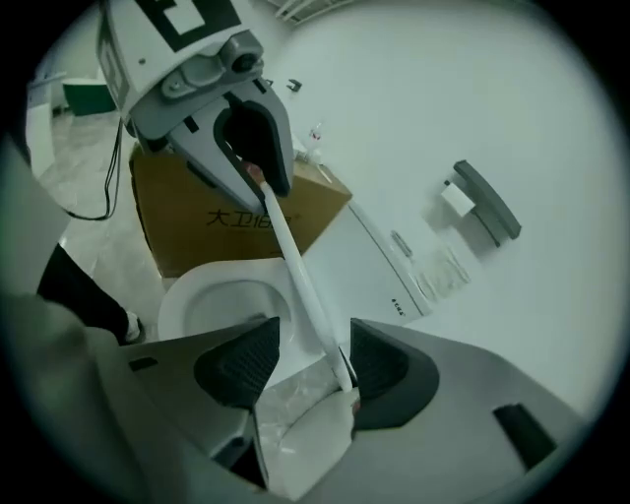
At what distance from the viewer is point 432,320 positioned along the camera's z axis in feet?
1.503

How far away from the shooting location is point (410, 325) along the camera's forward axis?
1.708 feet

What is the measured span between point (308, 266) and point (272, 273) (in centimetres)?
14.1

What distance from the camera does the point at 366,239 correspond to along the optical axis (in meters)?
0.373

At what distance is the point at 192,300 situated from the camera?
0.982ft

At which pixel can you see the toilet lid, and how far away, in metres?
[352,268], 0.403 metres

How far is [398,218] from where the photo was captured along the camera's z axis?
0.562 meters

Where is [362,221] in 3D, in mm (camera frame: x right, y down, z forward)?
(125, -72, 381)

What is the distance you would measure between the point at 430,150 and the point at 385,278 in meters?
0.543

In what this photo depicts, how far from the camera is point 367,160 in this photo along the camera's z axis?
0.636 metres

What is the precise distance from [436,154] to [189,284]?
2.995ft

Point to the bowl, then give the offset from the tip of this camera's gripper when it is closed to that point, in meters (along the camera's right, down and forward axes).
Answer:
[212,299], offset (-0.299, 0.097, 0.268)

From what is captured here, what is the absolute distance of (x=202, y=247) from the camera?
1.706 feet

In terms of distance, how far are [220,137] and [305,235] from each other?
0.750 metres

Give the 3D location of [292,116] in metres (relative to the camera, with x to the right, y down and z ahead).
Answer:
(-0.205, -1.191, 1.065)

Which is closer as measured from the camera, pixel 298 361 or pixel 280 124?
pixel 280 124

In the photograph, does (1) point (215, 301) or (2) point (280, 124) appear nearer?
(2) point (280, 124)

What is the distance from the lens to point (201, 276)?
336 mm

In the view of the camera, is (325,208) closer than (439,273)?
No
